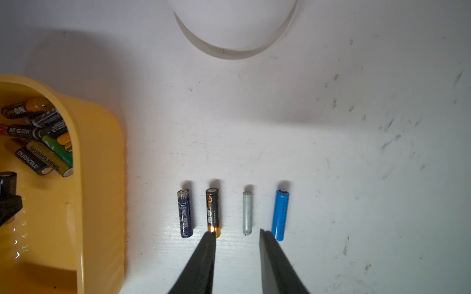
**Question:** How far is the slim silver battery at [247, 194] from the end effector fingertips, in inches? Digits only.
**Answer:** 3.3

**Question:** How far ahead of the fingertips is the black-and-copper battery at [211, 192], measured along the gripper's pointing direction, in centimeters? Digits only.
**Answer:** 7.3

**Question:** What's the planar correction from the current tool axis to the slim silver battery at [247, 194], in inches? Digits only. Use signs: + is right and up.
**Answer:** (0.5, -1.4)

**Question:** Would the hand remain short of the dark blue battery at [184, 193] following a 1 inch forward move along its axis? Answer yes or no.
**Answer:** yes

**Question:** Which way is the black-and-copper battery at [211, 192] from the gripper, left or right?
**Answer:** left

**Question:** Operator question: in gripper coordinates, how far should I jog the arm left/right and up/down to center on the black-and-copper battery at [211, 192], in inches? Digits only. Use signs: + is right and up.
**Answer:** (-1.0, -1.2)

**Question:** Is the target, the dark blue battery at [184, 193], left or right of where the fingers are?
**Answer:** left

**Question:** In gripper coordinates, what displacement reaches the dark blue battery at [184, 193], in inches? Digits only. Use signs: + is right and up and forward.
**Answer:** (-2.2, -1.3, 2.9)

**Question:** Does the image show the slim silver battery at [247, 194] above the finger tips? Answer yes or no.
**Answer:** yes

